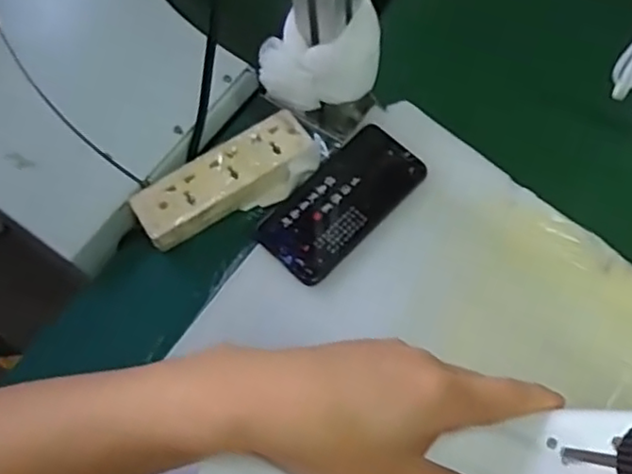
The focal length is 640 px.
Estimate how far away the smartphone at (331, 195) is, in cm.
57.1
